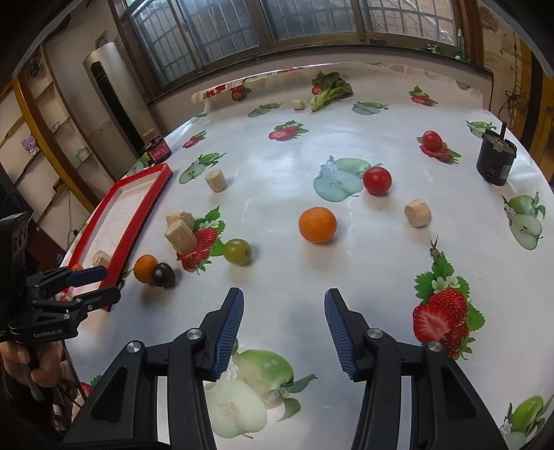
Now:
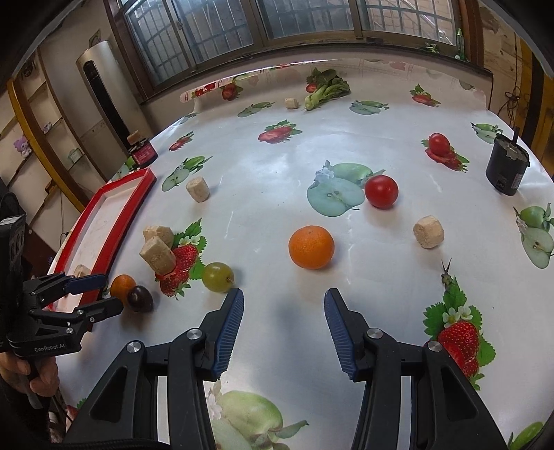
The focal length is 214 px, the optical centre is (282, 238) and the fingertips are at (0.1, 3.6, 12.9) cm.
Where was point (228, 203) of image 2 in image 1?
[243, 193]
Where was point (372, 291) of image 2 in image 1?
[370, 262]
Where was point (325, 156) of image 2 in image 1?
[329, 152]
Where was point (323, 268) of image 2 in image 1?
[327, 242]
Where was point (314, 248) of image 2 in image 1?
[320, 224]
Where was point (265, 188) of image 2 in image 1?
[276, 179]
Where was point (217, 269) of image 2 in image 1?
[238, 244]
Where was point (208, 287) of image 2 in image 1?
[229, 260]
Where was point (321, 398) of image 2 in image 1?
[327, 353]
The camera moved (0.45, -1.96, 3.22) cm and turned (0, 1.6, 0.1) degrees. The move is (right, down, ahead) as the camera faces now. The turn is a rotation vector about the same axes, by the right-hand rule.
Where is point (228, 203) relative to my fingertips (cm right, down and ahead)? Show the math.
Same point in image 1: (243, 193)
Lens distortion: too large to triangulate
Depth: about 24.4 cm
Right of the camera: about -6.4 cm
Down from the camera: about -4.1 cm
Offset = (right, down, depth) - fingertips = (-6.4, -4.1, 24.4) - (0.1, 3.6, 12.9) = (-6.5, -7.7, 11.5) cm
Between the fingers? no
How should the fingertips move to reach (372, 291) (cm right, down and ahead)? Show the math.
Same point in image 1: (370, 262)
Lens distortion: too large to triangulate
Depth: about 14.7 cm
Right of the camera: about 6.8 cm
Down from the camera: about 4.0 cm
Offset = (right, down, depth) - fingertips = (6.8, 4.0, 14.7) - (0.1, 3.6, 12.9) = (6.7, 0.4, 1.8) cm
Between the fingers? no
